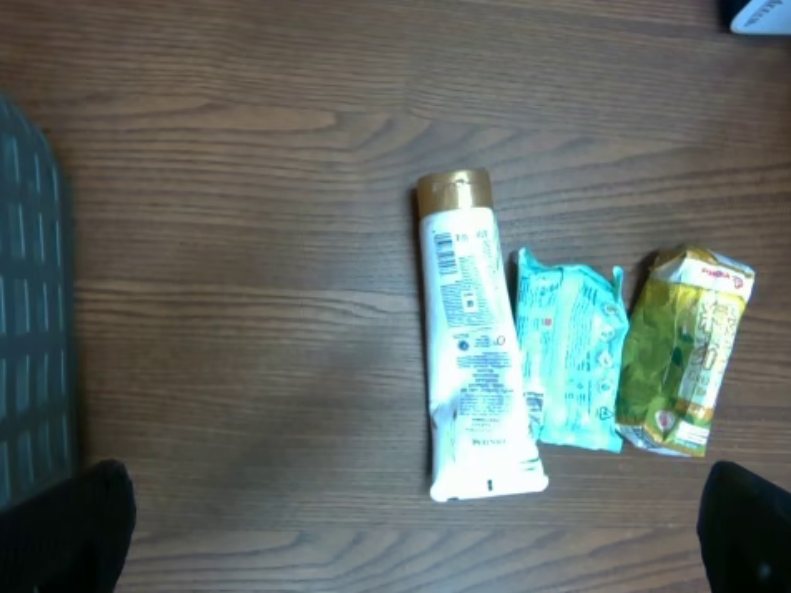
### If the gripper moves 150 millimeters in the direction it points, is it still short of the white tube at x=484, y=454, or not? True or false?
true

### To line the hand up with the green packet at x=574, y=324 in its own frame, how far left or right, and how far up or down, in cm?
11.2 centimeters right / 10.3 centimeters down

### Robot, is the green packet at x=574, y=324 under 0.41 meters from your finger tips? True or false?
true

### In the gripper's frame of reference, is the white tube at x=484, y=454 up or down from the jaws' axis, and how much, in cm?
16.7 centimeters down

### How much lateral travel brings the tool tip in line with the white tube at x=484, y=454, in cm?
4.9 centimeters right

